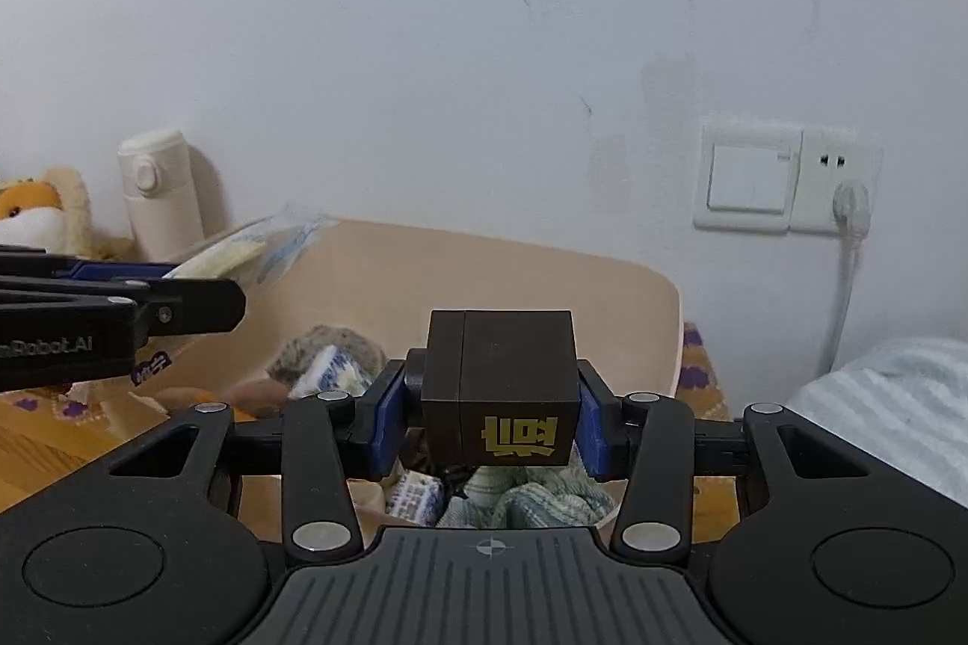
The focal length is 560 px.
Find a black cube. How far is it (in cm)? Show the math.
Pixel: (499, 383)
Endpoints: (421, 389), (578, 389)
Apparent size = 578 - 421 = 157 px
Physical size: about 3.2 cm
Distance from the camera = focal length * physical size / apparent size = 560 * 3.2 / 157 = 11.4 cm
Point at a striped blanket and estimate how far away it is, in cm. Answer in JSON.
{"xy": [942, 439], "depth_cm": 25.9}
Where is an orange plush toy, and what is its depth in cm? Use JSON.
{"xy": [31, 218], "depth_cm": 32.7}
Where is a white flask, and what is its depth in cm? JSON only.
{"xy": [158, 196], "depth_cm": 40.8}
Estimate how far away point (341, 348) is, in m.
0.37
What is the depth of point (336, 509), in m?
0.06
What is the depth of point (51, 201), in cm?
34.9
